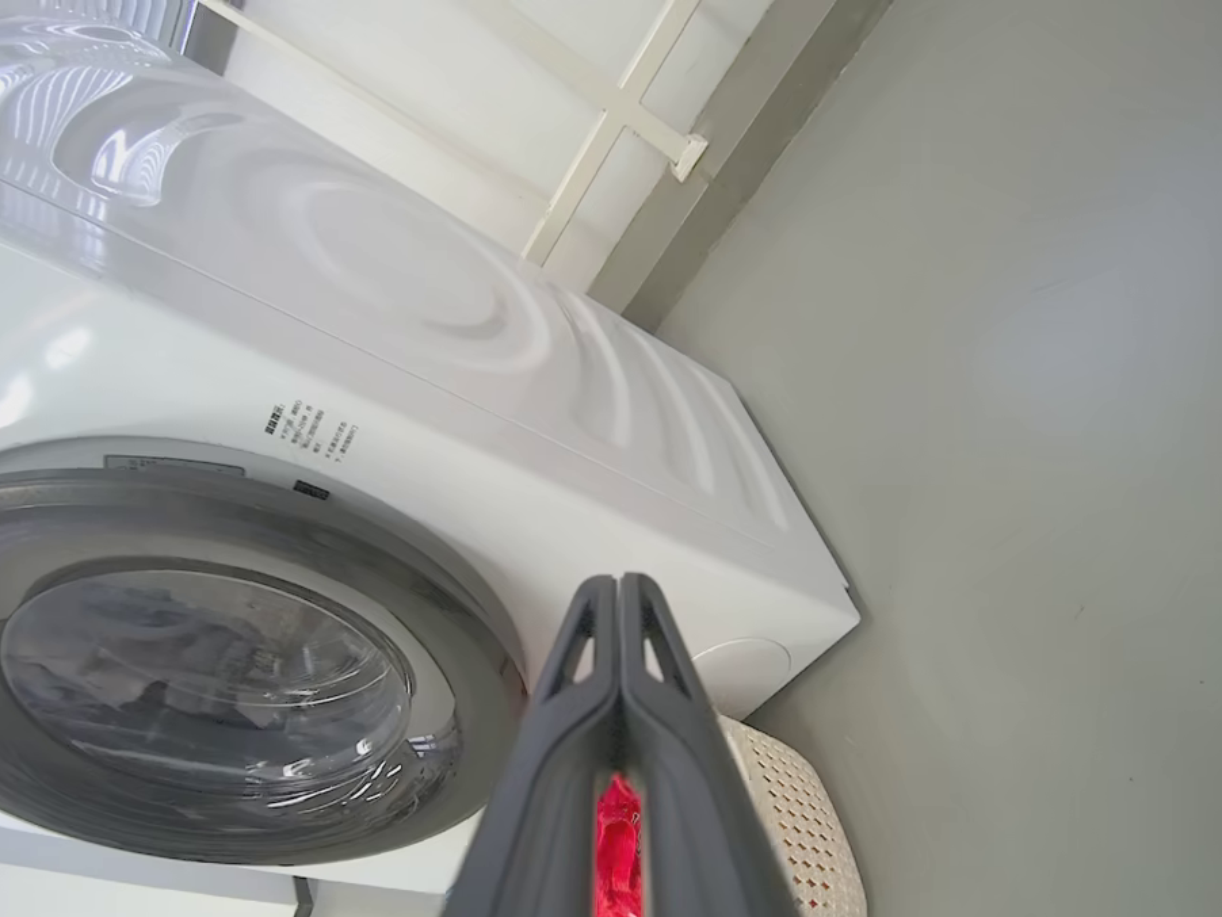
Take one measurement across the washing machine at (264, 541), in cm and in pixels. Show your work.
True size ≈ 75.1 cm
Edge pixels: (222, 861), (318, 138)
Size in pixels = √((318 - 222)² + (861 - 138)²) = 729 px
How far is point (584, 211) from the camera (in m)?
1.363
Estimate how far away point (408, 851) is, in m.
0.764
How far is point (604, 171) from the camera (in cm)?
131.7
